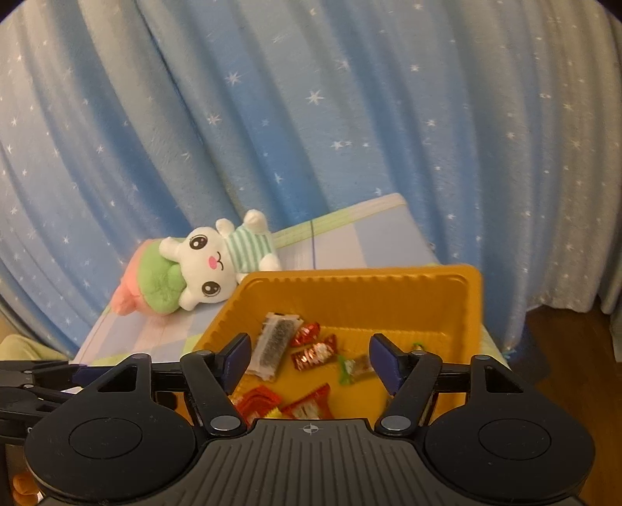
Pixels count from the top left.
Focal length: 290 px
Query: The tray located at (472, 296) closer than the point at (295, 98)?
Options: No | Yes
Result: Yes
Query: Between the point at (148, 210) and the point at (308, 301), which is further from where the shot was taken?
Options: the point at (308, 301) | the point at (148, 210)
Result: the point at (148, 210)
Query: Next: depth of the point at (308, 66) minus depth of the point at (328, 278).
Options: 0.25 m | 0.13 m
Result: 0.13 m
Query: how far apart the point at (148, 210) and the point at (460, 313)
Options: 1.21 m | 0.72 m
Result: 0.72 m
